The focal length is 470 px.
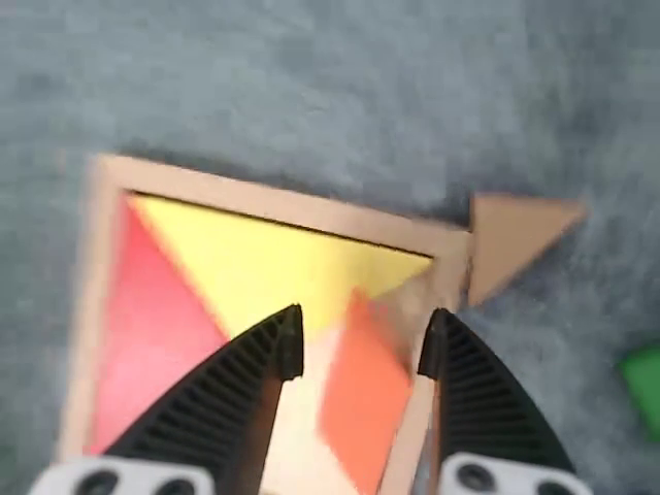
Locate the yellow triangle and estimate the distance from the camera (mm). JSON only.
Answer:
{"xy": [267, 257], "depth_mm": 155}

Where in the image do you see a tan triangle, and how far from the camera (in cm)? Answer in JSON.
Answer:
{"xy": [512, 233], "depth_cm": 14.6}

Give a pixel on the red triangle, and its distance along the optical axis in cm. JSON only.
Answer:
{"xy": [143, 309], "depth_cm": 16.2}

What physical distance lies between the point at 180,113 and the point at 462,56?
96 mm

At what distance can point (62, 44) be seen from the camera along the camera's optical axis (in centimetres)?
16.6

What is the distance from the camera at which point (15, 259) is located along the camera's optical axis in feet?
0.574

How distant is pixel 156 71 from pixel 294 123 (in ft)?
0.169

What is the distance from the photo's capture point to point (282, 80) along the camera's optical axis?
0.518 feet

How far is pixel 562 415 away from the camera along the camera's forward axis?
0.159 metres

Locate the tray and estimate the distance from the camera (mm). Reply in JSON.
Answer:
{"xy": [267, 196], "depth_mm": 152}

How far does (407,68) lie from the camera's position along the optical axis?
6.03 inches

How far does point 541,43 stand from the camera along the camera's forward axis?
0.486 feet

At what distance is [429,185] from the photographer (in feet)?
0.511

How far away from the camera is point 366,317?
0.500 ft

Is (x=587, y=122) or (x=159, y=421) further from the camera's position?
(x=587, y=122)

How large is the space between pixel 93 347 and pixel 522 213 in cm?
15.1

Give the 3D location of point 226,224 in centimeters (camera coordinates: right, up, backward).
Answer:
(-3.3, 0.6, -15.5)

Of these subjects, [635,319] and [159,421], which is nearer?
[159,421]

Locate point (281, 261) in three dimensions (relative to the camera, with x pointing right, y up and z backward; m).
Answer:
(-0.014, -0.007, -0.155)

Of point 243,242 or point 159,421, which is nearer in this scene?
point 159,421

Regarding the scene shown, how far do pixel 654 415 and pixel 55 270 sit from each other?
0.210 metres
